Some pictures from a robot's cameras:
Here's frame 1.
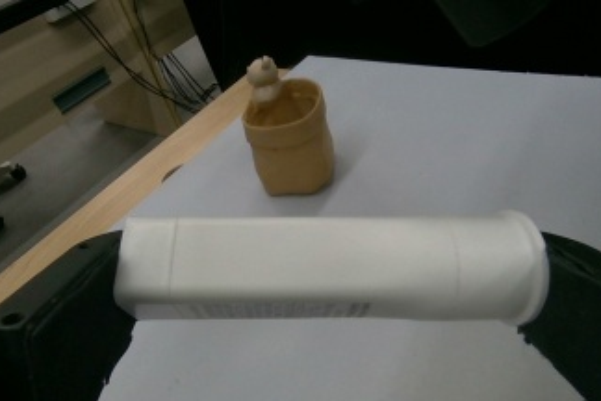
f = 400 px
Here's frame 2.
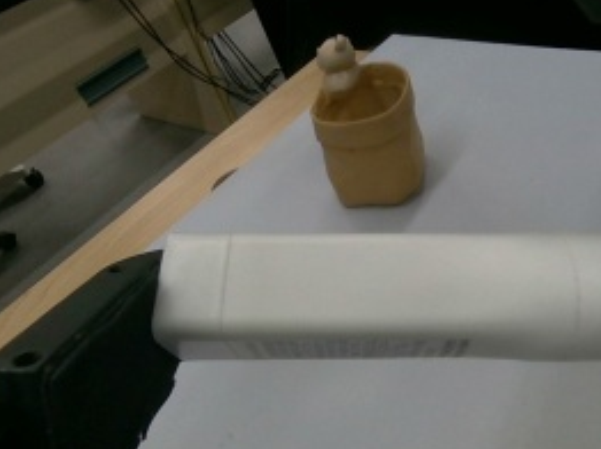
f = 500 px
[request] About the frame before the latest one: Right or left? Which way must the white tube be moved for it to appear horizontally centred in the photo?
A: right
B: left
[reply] B
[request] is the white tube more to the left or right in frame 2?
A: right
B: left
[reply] A
